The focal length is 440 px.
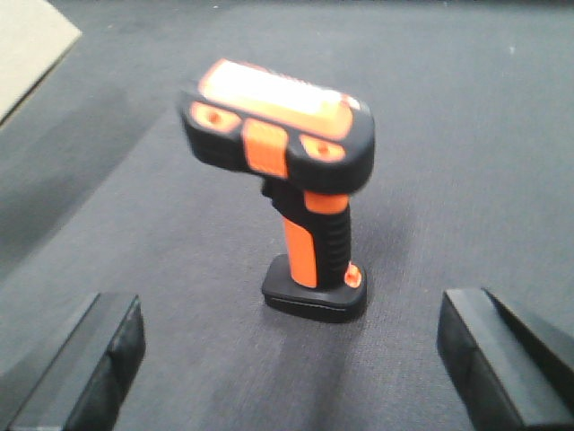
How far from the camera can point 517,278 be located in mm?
341

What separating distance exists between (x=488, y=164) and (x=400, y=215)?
113 mm

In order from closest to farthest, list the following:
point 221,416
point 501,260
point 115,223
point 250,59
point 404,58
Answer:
point 221,416 < point 501,260 < point 115,223 < point 404,58 < point 250,59

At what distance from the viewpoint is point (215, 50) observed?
73.6cm

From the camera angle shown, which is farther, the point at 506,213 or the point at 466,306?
the point at 506,213

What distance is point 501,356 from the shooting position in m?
0.087

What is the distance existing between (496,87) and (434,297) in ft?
1.085

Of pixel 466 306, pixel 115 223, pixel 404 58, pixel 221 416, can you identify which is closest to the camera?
pixel 466 306

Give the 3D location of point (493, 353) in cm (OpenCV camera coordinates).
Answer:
(4.1, 3.0, 8.8)

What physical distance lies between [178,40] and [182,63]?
0.307 ft

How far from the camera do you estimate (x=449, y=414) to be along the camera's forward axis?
274 mm

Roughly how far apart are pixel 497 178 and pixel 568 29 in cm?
36.8

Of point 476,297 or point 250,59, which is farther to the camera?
point 250,59

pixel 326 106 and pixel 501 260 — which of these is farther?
pixel 501 260

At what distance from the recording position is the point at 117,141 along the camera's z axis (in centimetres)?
56.5

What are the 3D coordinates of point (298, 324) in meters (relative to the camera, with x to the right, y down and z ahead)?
(0.011, 0.092, 0.334)

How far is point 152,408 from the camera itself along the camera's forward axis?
0.302m

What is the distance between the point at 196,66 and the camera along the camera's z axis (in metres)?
0.698

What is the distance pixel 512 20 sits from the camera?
2.235 feet

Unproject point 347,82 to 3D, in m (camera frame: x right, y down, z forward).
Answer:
(0.086, -0.161, 0.603)

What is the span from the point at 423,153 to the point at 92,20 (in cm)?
76.4

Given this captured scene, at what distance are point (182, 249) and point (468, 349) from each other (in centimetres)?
34.1

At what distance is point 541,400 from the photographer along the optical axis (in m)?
0.076
